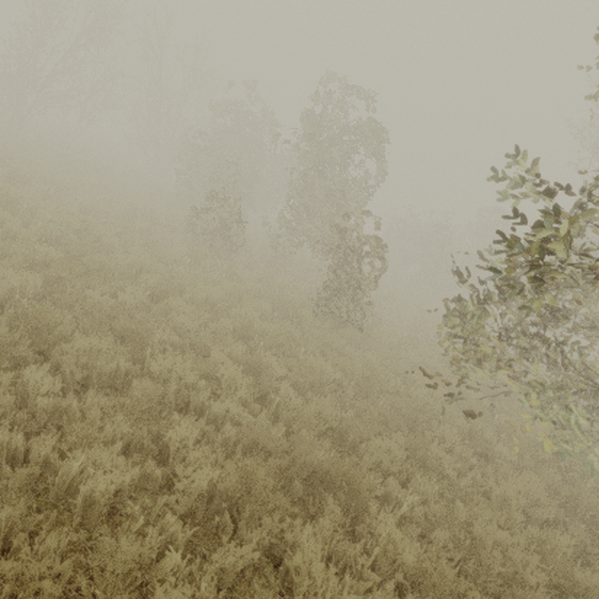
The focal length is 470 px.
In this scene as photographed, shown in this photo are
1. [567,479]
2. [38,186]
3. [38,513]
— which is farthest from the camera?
[38,186]

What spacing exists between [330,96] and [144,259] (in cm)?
1007

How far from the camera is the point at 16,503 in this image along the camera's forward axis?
340cm

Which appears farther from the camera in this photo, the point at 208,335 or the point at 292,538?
the point at 208,335

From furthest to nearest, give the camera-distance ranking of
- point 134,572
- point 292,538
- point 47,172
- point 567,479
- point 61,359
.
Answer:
point 47,172, point 567,479, point 61,359, point 292,538, point 134,572

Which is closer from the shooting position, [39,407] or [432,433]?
[39,407]

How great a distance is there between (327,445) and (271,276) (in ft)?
25.9

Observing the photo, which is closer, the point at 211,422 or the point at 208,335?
the point at 211,422

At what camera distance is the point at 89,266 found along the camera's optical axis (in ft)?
26.9

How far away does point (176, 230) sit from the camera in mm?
16595

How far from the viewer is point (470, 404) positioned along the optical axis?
10.2 m

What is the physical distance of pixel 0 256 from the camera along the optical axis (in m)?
7.79

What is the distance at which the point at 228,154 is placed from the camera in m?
25.5

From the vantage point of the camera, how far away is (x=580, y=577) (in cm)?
576

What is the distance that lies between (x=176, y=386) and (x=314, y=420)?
2.03 metres

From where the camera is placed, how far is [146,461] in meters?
4.74

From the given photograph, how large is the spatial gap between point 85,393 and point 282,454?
2493 millimetres

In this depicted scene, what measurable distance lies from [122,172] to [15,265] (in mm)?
18596

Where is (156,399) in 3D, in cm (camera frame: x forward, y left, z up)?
(534, 166, -112)

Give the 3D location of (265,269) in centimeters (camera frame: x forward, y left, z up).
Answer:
(1562, 121, 107)
